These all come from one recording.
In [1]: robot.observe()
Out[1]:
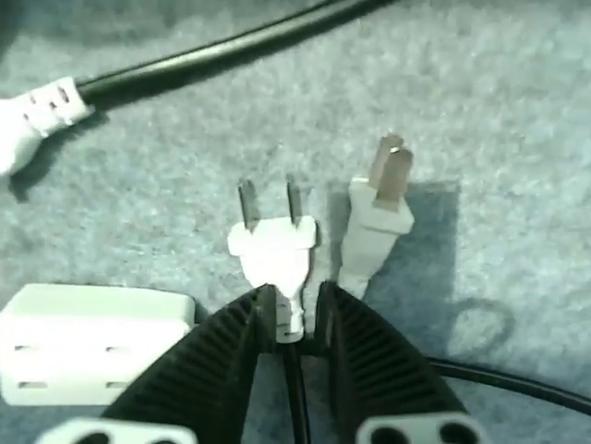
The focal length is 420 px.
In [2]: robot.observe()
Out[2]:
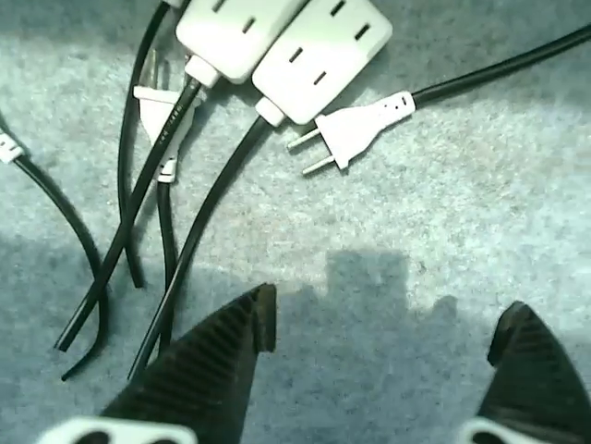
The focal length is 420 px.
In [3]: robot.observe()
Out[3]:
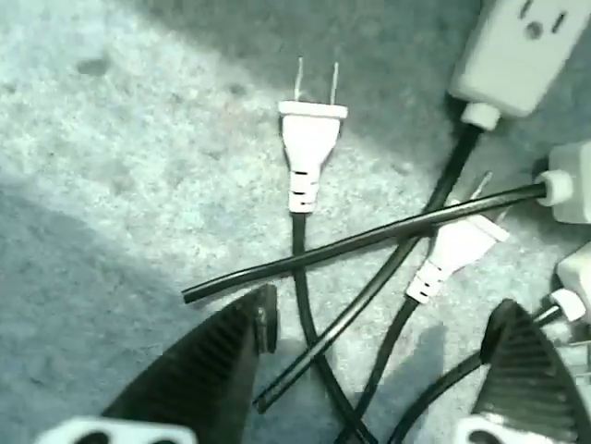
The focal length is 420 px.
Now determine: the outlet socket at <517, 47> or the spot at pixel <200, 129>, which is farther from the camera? the spot at pixel <200, 129>
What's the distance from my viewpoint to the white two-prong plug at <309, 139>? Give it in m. roughly 0.153 m
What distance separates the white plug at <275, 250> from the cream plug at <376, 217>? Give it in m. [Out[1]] roughly 0.031 m
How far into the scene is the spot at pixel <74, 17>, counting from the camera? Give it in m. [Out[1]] roughly 0.105 m
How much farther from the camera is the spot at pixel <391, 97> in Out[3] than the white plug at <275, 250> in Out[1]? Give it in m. 0.030 m
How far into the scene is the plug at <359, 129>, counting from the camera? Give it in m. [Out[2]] roughly 0.171 m
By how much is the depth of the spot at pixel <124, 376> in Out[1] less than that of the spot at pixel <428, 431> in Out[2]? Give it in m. 0.105 m
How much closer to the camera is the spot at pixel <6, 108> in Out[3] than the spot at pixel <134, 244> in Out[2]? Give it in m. 0.039 m
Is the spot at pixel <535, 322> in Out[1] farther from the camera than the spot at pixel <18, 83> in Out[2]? no
